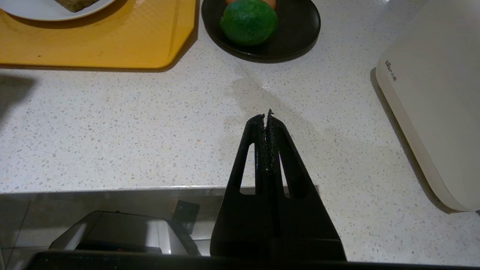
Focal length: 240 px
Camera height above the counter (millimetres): 279
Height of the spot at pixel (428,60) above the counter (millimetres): 90
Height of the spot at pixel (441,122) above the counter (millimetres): 67
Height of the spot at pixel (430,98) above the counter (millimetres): 71
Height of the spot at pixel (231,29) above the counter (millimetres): 35
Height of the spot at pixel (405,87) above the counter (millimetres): 51
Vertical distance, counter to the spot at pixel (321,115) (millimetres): 0
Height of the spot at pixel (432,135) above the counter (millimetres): 50
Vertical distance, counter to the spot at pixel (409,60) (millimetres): 71
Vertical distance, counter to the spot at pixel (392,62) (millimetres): 52
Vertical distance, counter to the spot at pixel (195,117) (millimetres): 0
